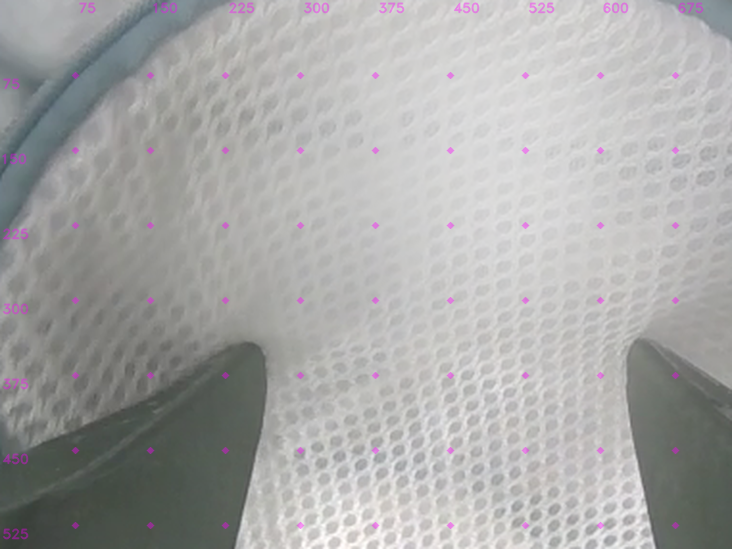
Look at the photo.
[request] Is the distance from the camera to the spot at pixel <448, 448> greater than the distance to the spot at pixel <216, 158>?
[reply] yes
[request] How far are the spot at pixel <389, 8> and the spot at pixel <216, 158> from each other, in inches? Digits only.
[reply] 1.4
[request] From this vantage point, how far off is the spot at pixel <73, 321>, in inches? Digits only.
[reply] 4.8
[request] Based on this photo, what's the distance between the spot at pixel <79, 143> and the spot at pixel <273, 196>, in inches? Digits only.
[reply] 1.2
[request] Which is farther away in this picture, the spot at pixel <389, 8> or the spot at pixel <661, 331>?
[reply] spot at pixel <661, 331>
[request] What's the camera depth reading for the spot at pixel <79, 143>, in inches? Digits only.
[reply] 4.4
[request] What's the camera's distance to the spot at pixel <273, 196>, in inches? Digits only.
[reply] 5.0
